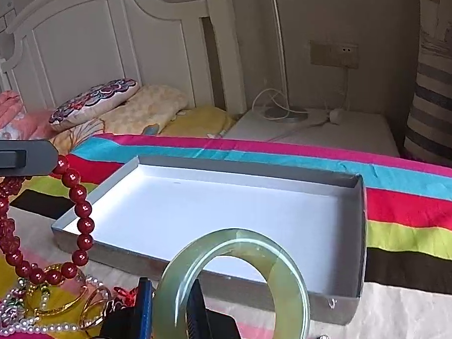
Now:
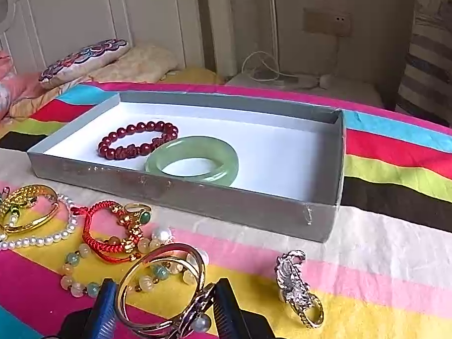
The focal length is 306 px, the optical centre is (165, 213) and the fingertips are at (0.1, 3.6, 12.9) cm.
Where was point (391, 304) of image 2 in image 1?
out of view
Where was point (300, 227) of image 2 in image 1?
[324, 311]
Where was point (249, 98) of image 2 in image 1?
[267, 160]
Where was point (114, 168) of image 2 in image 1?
[144, 257]
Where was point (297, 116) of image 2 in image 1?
[316, 181]
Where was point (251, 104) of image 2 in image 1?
[269, 170]
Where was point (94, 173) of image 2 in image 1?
[121, 254]
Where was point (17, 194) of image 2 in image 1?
[44, 273]
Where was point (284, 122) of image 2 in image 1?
[302, 187]
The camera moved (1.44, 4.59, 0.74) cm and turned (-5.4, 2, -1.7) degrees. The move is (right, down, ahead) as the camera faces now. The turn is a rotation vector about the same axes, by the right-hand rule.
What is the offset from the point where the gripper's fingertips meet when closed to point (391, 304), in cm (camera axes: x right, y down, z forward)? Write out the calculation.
In image 1: out of view, so can't triangulate
Depth ≈ 13.8 cm
Right of the camera ≈ 13.3 cm
Down from the camera ≈ 5.4 cm
Offset = (right, down, depth) - fingertips = (13.3, 5.4, 13.8) - (0.1, 3.6, 12.9) = (13.2, 1.8, 0.9) cm
Between the fingers? no
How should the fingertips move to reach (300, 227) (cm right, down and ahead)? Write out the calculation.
In image 1: (324, 311)
Lens distortion: too large to triangulate
Depth ≈ 18.5 cm
Right of the camera ≈ 8.7 cm
Down from the camera ≈ 0.9 cm
Offset = (right, down, depth) - fingertips = (8.7, 0.9, 18.5) - (0.1, 3.6, 12.9) = (8.6, -2.7, 5.6) cm
Between the fingers? no
